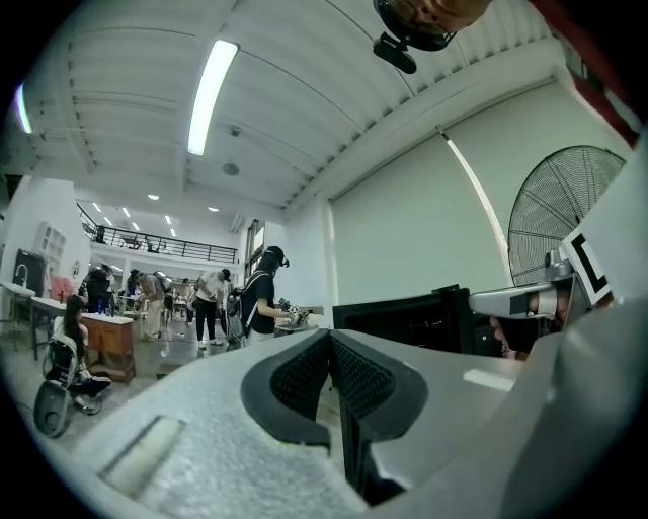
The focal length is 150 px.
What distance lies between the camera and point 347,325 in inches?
16.66

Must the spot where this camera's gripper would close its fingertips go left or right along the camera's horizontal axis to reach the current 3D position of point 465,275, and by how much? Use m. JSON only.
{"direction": "right", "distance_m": 1.128}

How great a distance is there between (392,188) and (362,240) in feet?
2.295

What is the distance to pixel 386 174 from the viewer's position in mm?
1639

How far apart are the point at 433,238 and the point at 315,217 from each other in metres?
1.593

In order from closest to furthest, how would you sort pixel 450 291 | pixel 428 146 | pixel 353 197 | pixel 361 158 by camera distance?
1. pixel 450 291
2. pixel 428 146
3. pixel 361 158
4. pixel 353 197

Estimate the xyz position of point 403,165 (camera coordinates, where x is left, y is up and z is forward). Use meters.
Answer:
(-0.888, 1.023, 1.475)

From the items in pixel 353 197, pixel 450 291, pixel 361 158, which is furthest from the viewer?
pixel 353 197

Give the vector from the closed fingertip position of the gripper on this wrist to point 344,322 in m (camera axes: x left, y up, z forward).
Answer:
(-0.050, -0.142, 0.313)

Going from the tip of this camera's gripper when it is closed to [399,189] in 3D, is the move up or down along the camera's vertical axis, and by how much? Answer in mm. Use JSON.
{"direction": "up", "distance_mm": 786}

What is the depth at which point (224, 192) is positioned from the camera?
222.8 centimetres

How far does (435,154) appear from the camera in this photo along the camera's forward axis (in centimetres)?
119.5

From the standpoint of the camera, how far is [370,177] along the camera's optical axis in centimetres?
181.9

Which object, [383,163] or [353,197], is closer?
[383,163]

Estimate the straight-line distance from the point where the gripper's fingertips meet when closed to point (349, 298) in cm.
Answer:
179.5

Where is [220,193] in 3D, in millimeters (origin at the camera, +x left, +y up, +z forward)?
(1777, 1069, 2196)

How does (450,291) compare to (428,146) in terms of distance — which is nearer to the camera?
(450,291)

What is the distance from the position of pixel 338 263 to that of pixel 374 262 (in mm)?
533

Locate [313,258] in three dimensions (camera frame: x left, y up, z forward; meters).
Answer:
(0.163, -0.042, 2.135)

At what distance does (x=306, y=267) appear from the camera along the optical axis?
2.234m

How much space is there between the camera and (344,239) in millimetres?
2020

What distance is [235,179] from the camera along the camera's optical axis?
205.8 cm

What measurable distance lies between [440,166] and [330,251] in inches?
63.65

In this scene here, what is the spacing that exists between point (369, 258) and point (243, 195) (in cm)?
236.3

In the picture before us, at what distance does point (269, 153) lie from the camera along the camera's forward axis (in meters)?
1.724

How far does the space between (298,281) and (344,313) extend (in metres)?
1.989

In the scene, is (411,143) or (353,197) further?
(353,197)
